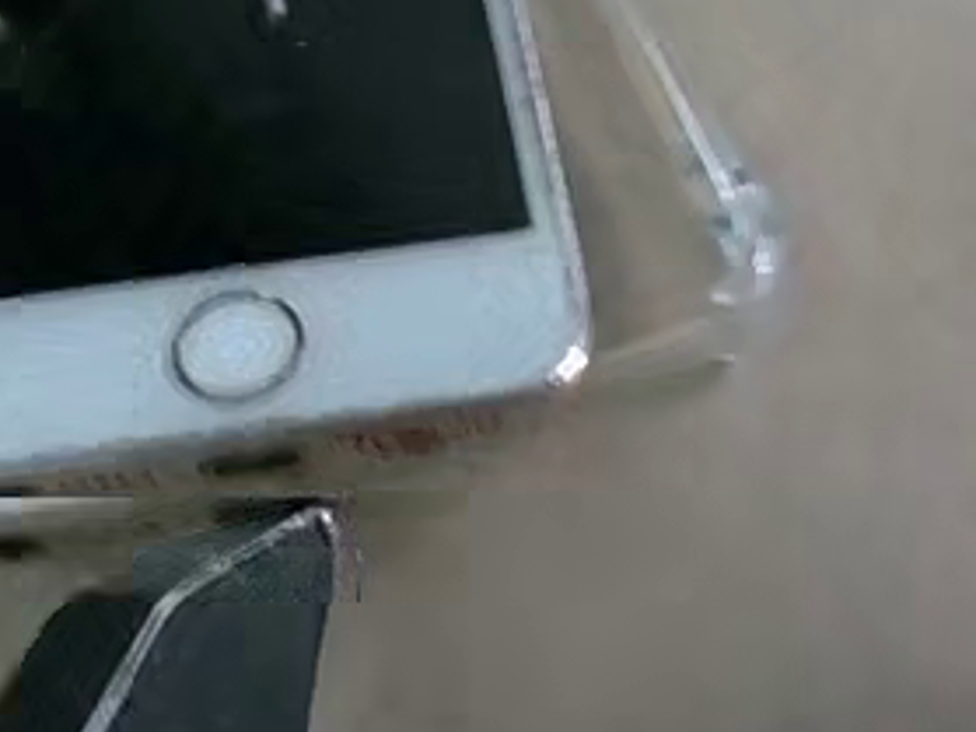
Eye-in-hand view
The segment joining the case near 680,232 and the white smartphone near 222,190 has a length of 4.3 centimetres.
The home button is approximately 1.0 centimetres in width.
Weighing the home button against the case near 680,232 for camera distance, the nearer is the home button.
